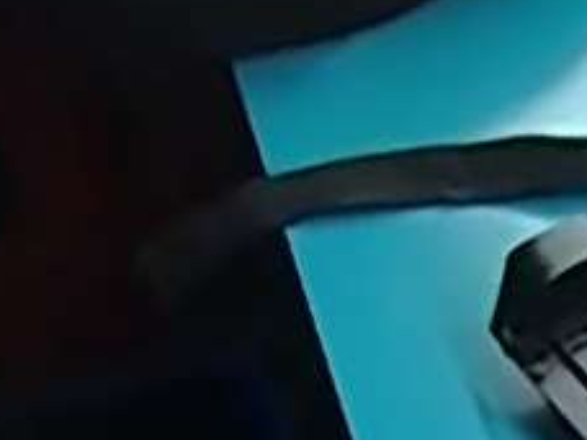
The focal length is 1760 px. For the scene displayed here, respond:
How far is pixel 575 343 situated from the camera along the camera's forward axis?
0.438m

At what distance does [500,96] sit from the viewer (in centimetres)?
60.8

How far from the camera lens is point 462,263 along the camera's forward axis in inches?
18.79

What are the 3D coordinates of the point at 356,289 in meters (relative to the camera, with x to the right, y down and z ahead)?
(0.017, 0.019, 0.470)

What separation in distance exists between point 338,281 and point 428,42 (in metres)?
0.136

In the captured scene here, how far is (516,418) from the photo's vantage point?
436 mm

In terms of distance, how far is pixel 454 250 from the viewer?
0.482 meters

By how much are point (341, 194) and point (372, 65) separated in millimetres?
86

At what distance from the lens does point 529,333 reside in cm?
43.5

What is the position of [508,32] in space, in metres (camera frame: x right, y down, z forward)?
(0.074, -0.065, 0.604)

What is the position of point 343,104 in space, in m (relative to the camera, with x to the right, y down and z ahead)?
(0.017, -0.038, 0.581)

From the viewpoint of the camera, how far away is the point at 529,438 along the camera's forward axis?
0.433 metres

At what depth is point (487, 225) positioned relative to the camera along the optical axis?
48.8cm

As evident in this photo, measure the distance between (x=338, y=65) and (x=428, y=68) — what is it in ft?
0.116

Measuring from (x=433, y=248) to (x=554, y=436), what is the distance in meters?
0.075

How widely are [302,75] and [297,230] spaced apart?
0.087m

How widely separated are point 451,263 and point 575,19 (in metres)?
0.172

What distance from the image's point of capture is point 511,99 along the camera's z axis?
609mm
